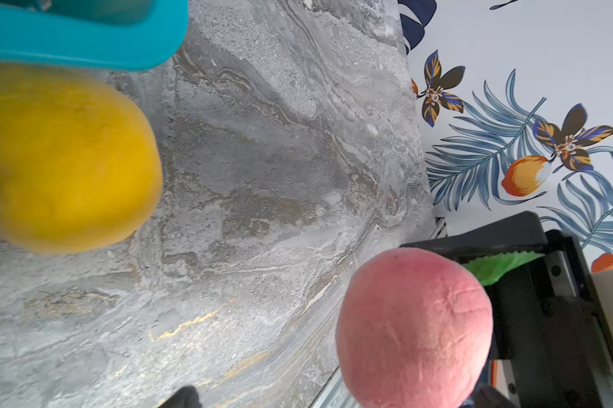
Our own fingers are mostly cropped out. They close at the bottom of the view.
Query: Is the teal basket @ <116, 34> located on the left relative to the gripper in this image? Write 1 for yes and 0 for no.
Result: 1
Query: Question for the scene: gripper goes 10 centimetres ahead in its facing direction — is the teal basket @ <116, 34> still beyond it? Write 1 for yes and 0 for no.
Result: 0
